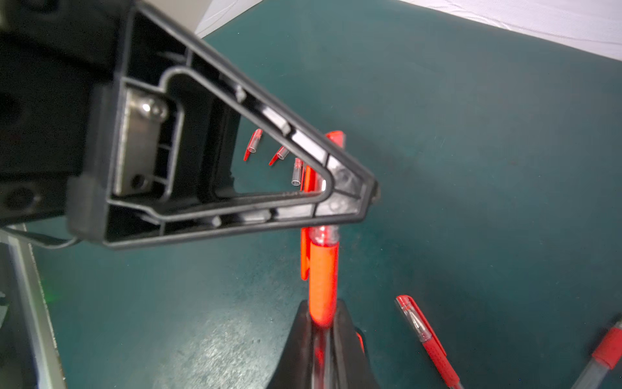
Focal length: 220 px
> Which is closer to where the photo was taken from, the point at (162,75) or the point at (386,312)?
point at (162,75)
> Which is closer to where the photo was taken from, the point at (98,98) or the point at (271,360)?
point at (98,98)
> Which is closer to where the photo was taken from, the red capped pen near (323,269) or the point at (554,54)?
red capped pen near (323,269)
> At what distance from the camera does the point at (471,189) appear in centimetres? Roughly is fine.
25
